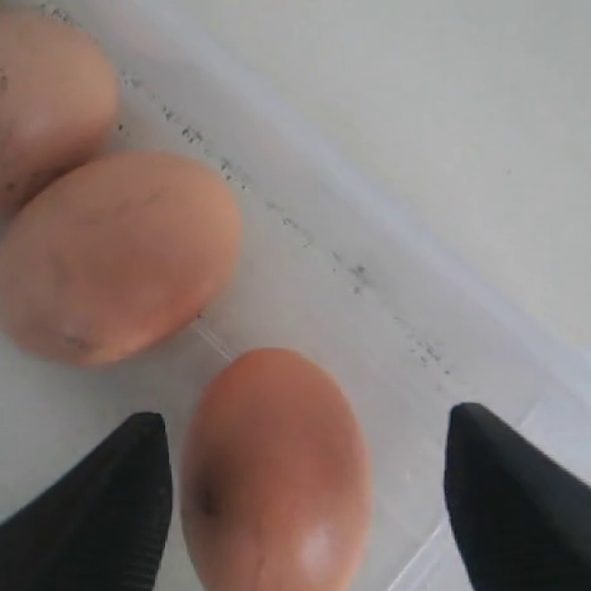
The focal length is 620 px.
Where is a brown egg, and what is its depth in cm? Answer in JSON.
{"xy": [276, 475], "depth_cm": 12.1}
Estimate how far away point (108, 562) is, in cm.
8.7
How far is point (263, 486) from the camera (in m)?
0.120
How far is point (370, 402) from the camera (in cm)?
17.1
